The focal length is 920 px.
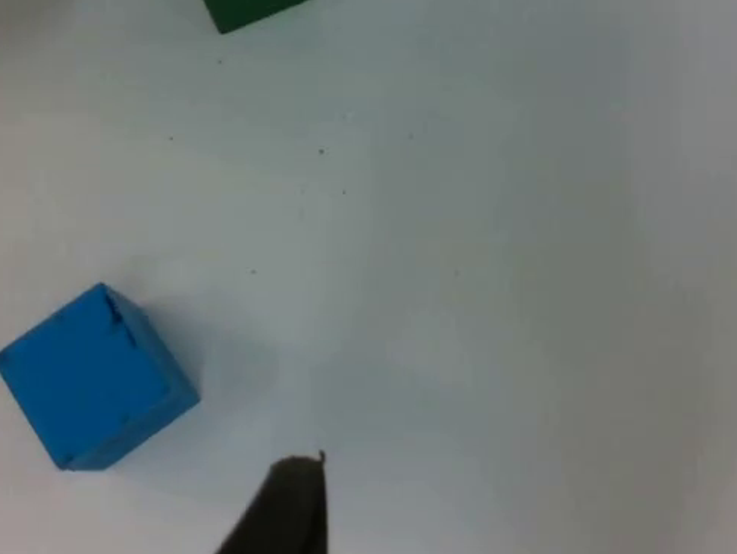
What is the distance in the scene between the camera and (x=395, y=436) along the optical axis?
378 millimetres

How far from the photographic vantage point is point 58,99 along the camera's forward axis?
0.421 meters

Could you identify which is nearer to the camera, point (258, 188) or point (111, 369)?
point (111, 369)

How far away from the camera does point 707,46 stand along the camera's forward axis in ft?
1.352

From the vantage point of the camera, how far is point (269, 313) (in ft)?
1.288

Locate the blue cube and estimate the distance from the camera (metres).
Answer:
(96, 377), 0.340 metres

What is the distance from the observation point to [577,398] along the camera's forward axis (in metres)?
0.378

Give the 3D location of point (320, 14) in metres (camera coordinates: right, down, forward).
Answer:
(-0.022, -0.121, 0.425)

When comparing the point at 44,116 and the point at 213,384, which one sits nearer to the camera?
the point at 213,384

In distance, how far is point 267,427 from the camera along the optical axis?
0.381 metres

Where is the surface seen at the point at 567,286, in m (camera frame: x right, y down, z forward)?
(0.084, 0.004, 0.389)

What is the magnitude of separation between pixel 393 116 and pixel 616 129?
98 millimetres

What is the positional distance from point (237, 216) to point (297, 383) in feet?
0.258

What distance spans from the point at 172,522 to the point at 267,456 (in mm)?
46

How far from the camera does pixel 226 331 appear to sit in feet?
1.285

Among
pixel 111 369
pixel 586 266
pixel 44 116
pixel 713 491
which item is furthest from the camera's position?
pixel 44 116

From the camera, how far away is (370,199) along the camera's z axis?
0.402 m

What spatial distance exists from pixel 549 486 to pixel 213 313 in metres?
0.156
